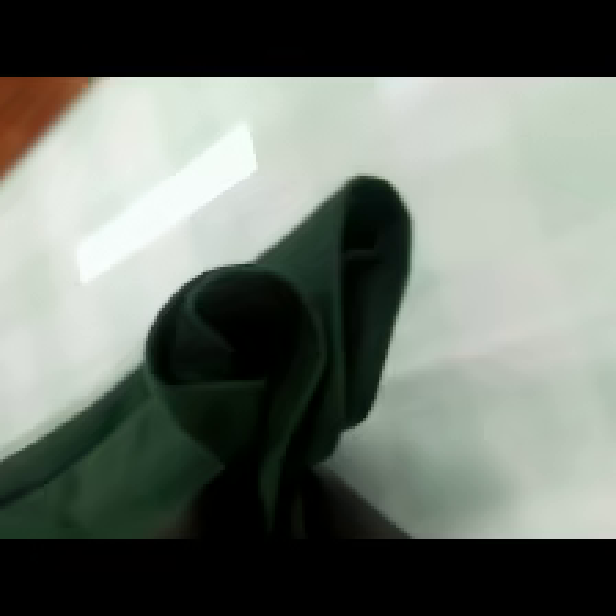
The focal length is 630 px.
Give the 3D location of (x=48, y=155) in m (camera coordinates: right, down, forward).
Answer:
(-0.131, -0.113, 0.379)

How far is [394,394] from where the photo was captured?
23.2 centimetres

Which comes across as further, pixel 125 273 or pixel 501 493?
pixel 125 273

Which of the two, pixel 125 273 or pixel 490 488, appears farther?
pixel 125 273

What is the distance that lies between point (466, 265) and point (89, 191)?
22.4 cm

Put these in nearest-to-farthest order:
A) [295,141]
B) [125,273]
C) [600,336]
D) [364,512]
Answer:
[364,512] → [600,336] → [295,141] → [125,273]

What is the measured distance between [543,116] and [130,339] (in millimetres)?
217

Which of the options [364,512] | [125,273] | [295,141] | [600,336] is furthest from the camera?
[125,273]

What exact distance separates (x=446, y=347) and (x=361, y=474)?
0.197 feet

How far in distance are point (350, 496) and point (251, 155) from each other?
170 mm

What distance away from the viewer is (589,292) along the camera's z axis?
0.19 metres

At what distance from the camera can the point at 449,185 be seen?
0.22m

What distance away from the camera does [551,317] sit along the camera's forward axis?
0.645 feet

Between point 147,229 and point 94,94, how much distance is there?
0.09 meters

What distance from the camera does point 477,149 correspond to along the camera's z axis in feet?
0.69

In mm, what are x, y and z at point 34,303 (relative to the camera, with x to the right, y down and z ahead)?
(-143, -24, 389)

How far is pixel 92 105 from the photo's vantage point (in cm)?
34.9

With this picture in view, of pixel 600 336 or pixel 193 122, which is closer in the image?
pixel 600 336

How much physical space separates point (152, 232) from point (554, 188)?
0.19 metres

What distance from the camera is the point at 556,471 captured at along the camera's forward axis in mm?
198

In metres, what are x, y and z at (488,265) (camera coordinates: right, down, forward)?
(0.073, -0.026, 0.209)

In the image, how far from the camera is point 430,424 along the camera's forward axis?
0.734ft

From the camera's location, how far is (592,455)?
19.2 centimetres
